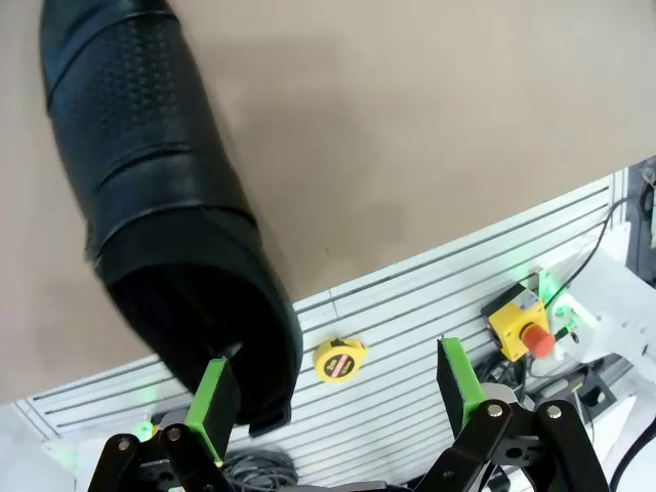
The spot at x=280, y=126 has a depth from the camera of 8.1 inches.
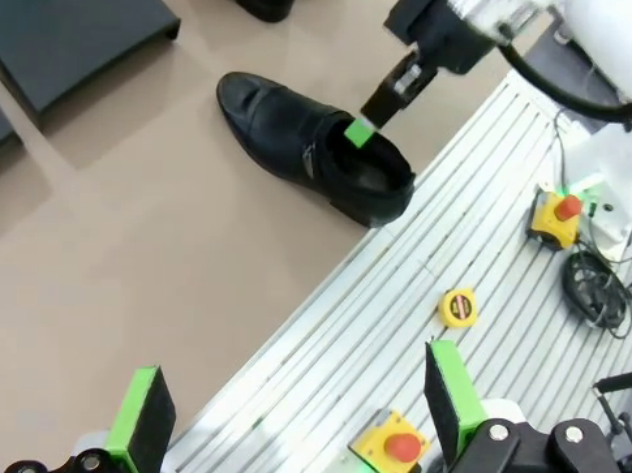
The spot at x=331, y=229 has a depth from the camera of 22.1 inches.
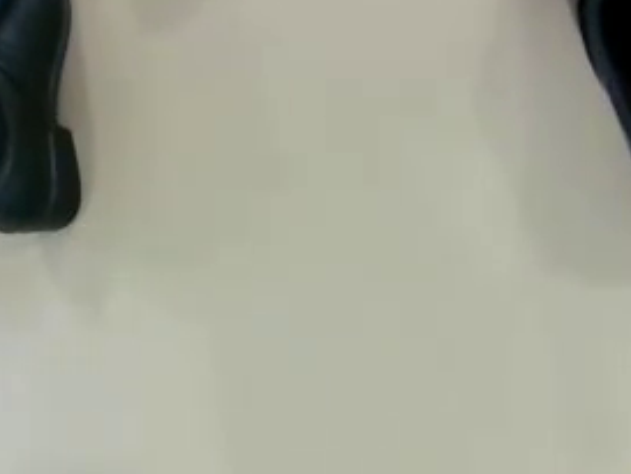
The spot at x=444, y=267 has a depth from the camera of 18.9 inches.
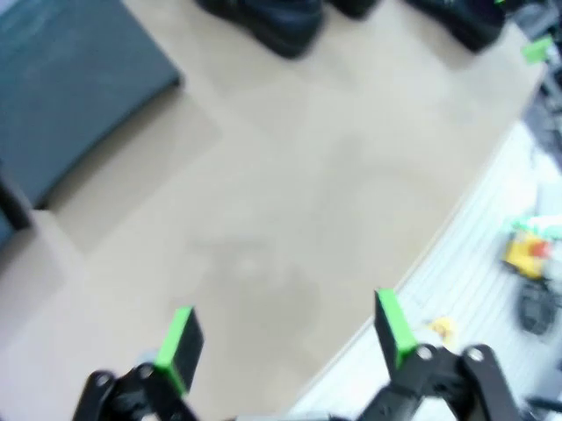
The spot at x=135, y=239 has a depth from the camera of 13.0 inches.
